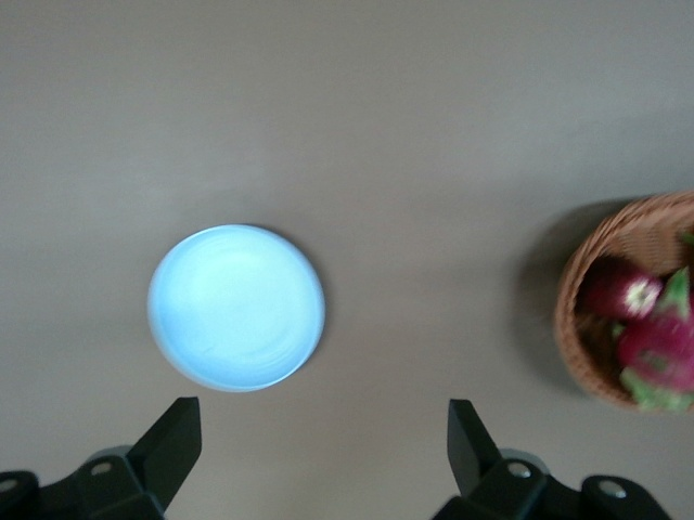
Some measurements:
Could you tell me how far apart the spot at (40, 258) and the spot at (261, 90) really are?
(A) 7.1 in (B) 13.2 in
B
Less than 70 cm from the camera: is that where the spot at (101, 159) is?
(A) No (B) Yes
B
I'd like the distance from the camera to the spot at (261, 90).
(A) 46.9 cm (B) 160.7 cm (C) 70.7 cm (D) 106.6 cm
A
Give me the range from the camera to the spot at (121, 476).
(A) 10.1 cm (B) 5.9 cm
A
